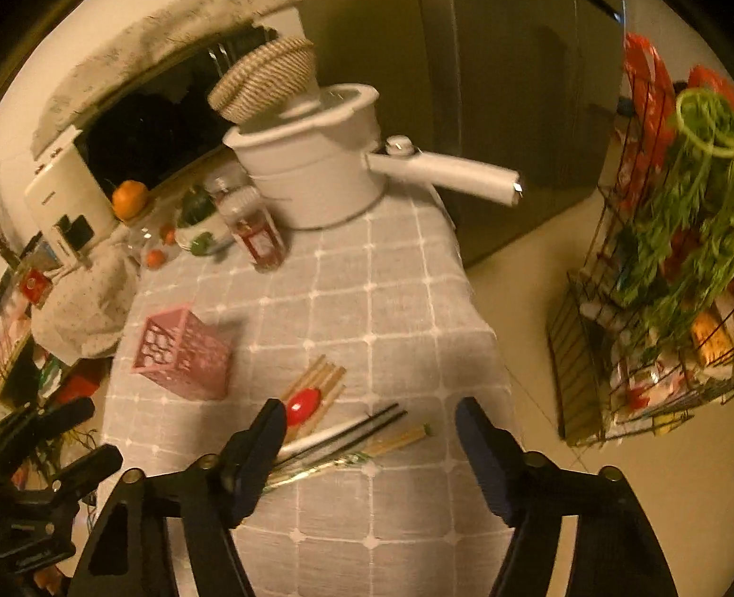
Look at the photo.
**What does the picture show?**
A robot gripper reaches over a cloth-covered table holding a pink basket-like holder, some chopsticks and a white pot with a handle.

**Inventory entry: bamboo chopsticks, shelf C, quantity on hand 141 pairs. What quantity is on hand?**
There are 141 pairs on hand.

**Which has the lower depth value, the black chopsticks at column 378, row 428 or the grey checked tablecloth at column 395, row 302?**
black chopsticks

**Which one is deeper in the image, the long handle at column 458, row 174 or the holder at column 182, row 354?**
long handle

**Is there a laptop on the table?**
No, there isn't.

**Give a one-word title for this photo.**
Tabletop

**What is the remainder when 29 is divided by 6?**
It's five.

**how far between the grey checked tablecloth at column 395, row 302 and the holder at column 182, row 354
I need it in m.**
0.238

